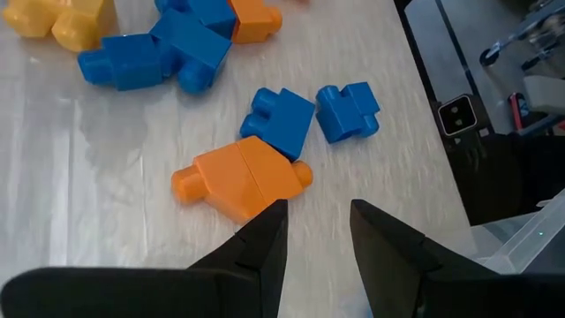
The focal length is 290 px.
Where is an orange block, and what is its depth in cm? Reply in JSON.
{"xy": [259, 18], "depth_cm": 29.8}
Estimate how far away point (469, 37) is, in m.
2.16
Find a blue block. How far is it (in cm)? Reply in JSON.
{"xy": [279, 118], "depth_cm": 26.4}
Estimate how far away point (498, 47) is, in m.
2.01
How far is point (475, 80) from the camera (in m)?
1.99
